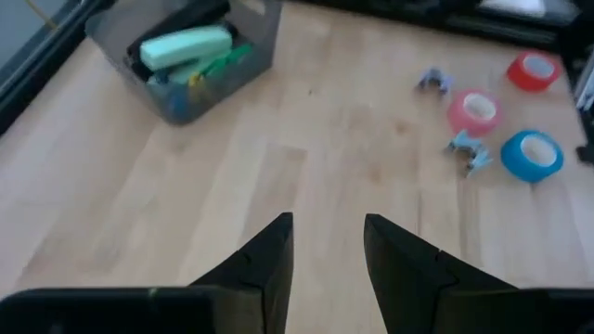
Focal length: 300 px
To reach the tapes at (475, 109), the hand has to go right.
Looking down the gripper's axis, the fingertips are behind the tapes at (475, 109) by 0.30 m.
